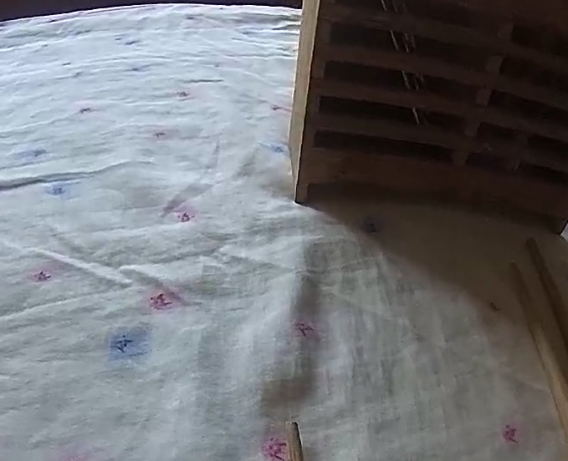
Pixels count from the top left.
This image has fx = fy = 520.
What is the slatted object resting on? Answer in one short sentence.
The slatted object is on a white cloth with small pink and blue prints.
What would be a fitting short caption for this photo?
Wooden holder and sticks on patterned cloth
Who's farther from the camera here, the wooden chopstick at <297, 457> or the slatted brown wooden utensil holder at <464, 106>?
the slatted brown wooden utensil holder
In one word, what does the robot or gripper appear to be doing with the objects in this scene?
Tidying
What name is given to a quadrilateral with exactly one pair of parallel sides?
A trapezoid (or trapezium)
